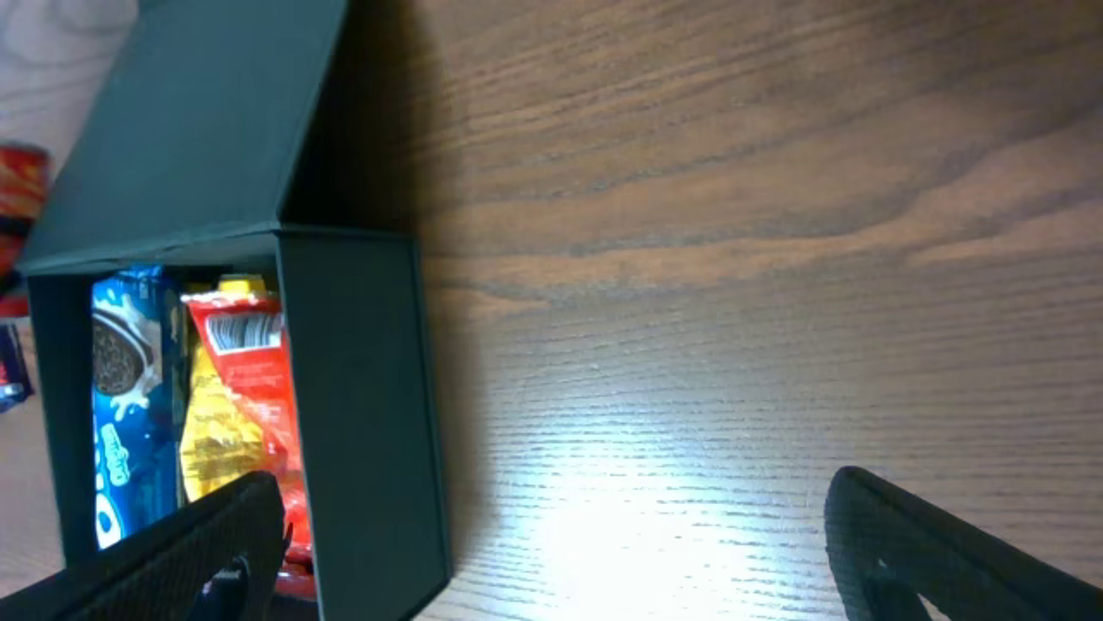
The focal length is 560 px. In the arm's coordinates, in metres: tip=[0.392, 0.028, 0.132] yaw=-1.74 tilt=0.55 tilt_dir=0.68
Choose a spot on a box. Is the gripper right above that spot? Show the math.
Box: at (190, 156)
Where the gripper would land: (697, 372)
Offset right in the picture ≈ -0.216 m
Offset up in the picture ≈ 0.091 m
Picture right, in the arm's axes = (cos(yaw), sin(yaw)) = (cos(-1.74), sin(-1.74)) = (-0.168, -0.986)
Picture up, in the arm's axes = (-sin(yaw), cos(yaw)) = (0.986, -0.168)
Move = offset right × picture right + offset up × picture up = -0.216 × (-0.168, -0.986) + 0.091 × (0.986, -0.168) = (0.126, 0.198) m
Target = tip + move = (0.392, 0.028) + (0.126, 0.198) = (0.518, 0.226) m
Distance to move = √(0.126² + 0.198²) = 0.235 m
Lined up (within 0.02 m)? 0.235 ≥ 0.02, so no
